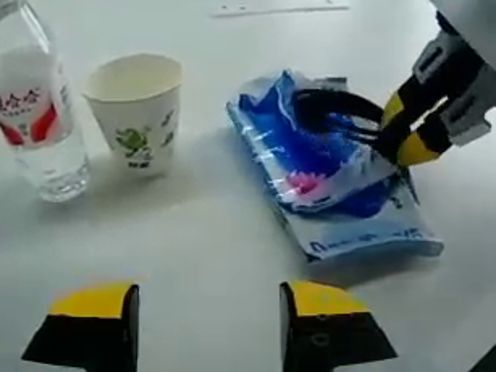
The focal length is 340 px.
1. In Hebrew reading order, which of the blue wipe packs or the paper cup would be read first?
1. the paper cup 2. the blue wipe packs
2
2. If a tool sweeps the paper cup rightward in the camera image, does the paper cup get closer to the blue wipe packs?
1. yes 2. no
1
